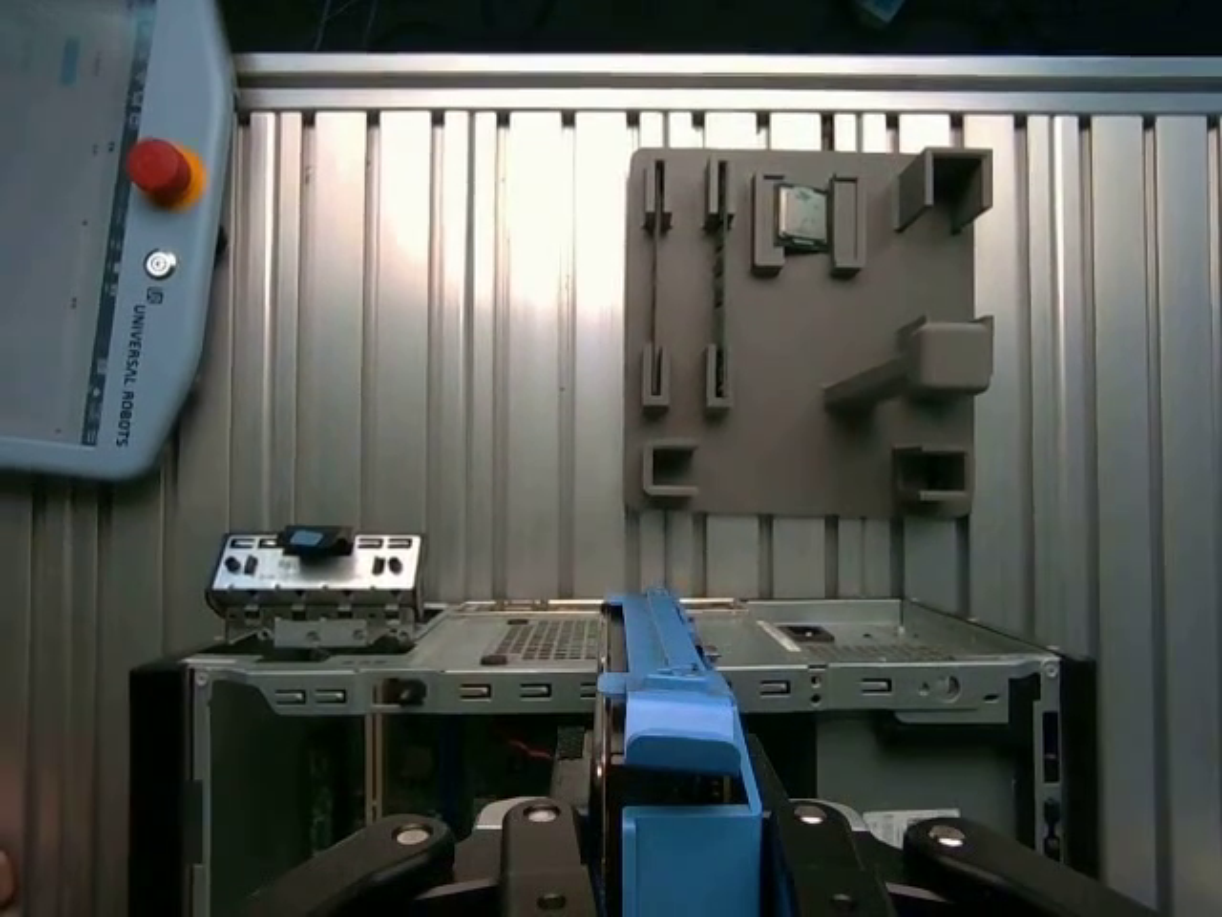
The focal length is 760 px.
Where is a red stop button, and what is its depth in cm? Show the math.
Position in the image: (159, 170)
Opposite edges: (144, 190), (176, 150)
Span in the image = sqrt((176 - 144)^2 + (190 - 150)^2) = 51 px
Actual span: about 2.8 cm
Depth = focal length * actual span / span in the image = 760 * 2.8 / 51 = 41.7 cm
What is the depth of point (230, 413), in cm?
45.3
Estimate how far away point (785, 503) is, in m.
0.45
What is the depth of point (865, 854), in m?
0.10
